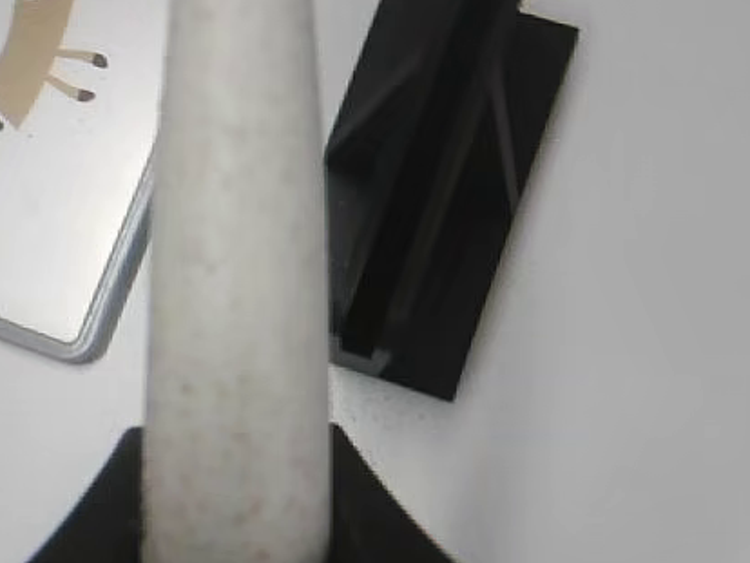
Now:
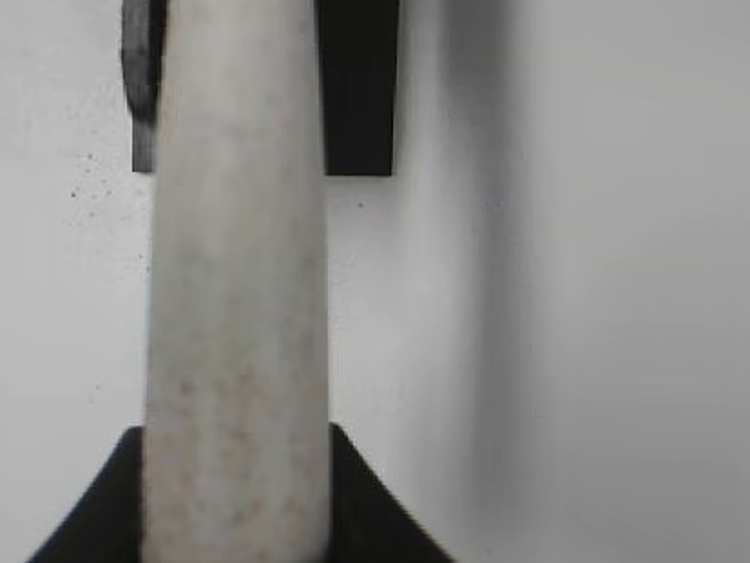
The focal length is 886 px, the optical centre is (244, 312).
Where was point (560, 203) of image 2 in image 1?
[572, 464]
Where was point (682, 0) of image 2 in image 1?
[697, 345]
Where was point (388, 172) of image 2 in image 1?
[449, 400]
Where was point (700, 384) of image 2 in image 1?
out of view
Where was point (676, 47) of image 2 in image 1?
[685, 377]
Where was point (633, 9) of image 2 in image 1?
[659, 340]
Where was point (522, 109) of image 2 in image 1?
[561, 385]
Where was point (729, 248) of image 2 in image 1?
[690, 539]
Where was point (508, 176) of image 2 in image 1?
[538, 431]
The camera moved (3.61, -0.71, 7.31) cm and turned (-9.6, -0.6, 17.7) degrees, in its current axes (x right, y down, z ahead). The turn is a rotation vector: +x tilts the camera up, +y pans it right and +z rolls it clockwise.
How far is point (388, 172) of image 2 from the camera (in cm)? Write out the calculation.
Match in image 1: (449, 400)
Lens distortion: small
With the camera's turn undone = (449, 400) rotated by (9.6, 0.6, -17.7) degrees = (454, 185)
Disparity in x = 454 - 388 = 66 px
Pixels from centre = 454 - 244 = 210 px
Depth = (focal length · move right - pixels from centre · move ahead) / disparity = (886 · 3.61 - 210 · 7.31) / 66 = (3198.46 - 1535.1) / 66 = 1663.36 / 66 = 25.2 cm
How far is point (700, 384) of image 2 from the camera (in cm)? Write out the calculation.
Match in image 1: out of view, so can't triangulate
Depth by eye ≈ 25.7 cm
